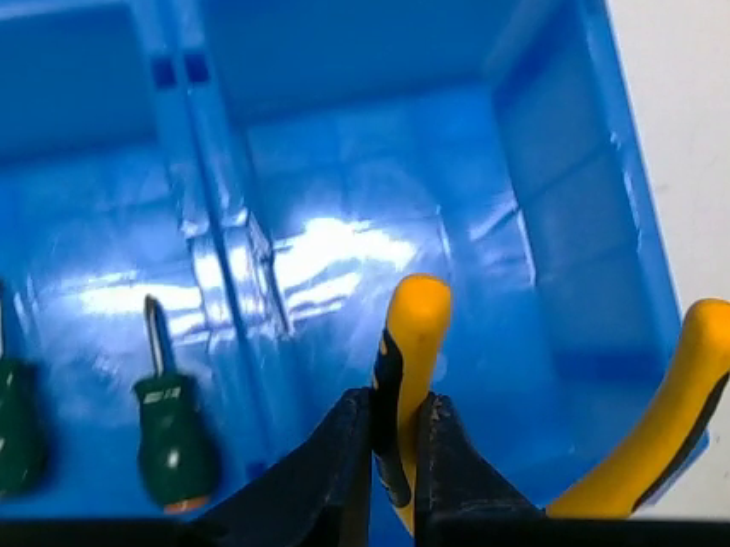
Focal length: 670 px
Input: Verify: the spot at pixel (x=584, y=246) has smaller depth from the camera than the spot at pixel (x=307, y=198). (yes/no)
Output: Yes
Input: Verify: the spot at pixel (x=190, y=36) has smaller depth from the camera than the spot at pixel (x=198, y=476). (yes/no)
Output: Yes
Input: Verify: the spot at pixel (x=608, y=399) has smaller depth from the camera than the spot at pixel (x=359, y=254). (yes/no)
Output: Yes
